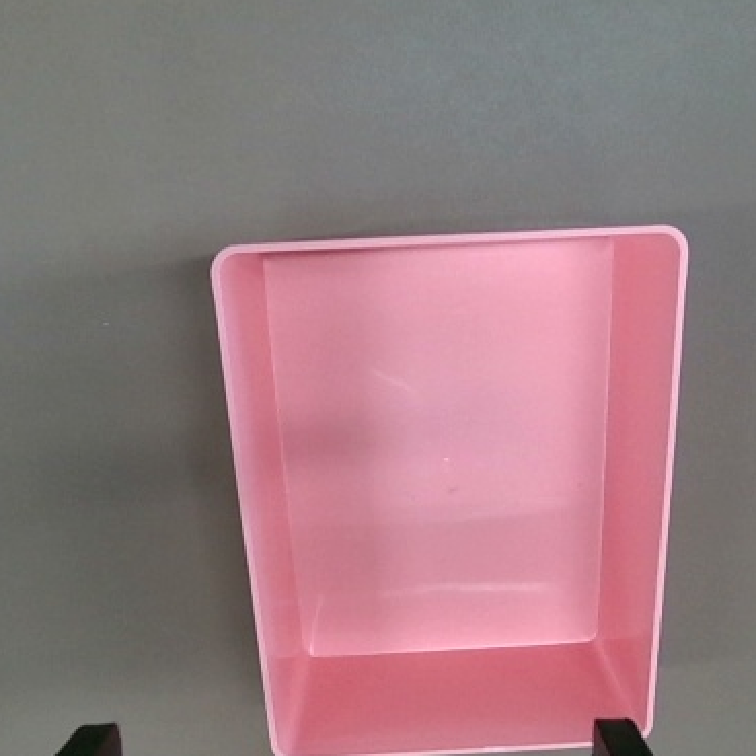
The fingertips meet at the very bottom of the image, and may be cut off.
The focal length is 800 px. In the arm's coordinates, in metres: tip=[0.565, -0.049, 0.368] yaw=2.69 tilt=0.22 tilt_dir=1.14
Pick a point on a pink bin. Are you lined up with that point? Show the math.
Pink bin: at (455, 401)
Spot straight below the gripper: (385, 350)
Offset right in the picture ≈ 0.045 m
Offset up in the picture ≈ -0.035 m
Picture right, in the arm's axes = (cos(yaw), sin(yaw)) = (cos(2.69), sin(2.69)) = (-0.900, 0.436)
Picture up, in the arm's axes = (-sin(yaw), cos(yaw)) = (-0.436, -0.900)
Move = offset right × picture right + offset up × picture up = 0.045 × (-0.900, 0.436) + (-0.035) × (-0.436, -0.900) = (-0.025, 0.051) m
Goal = tip + move = (0.565, -0.049) + (-0.025, 0.051) = (0.540, 0.002) m
Distance to move = √((-0.025)² + 0.051²) = 0.057 m
Lined up (within 0.02 m)? 0.057 ≥ 0.02, so no
